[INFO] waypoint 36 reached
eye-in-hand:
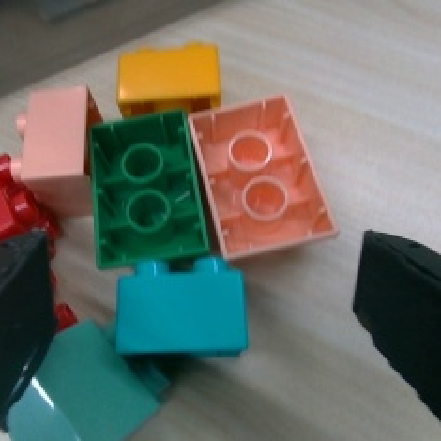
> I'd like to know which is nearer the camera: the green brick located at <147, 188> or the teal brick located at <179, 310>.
The teal brick
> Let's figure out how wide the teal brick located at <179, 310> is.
0.019 m
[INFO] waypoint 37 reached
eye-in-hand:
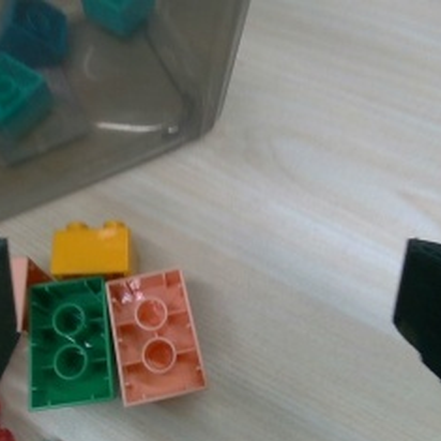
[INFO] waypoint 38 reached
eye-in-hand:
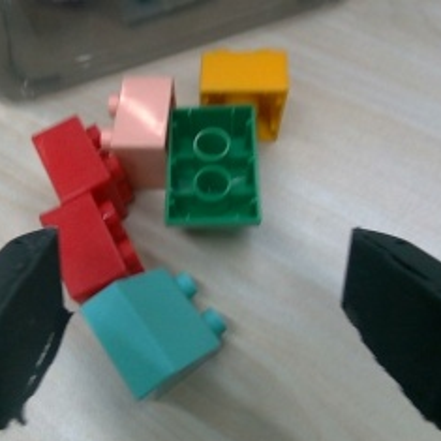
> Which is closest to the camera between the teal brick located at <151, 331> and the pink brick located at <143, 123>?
The teal brick
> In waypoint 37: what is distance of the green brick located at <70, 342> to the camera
0.163 m
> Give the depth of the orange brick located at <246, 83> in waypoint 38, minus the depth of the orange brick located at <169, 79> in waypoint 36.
0.023 m
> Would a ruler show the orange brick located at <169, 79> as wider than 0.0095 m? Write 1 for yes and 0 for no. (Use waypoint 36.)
1
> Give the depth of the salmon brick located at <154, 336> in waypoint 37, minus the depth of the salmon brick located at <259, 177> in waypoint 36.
0.038 m
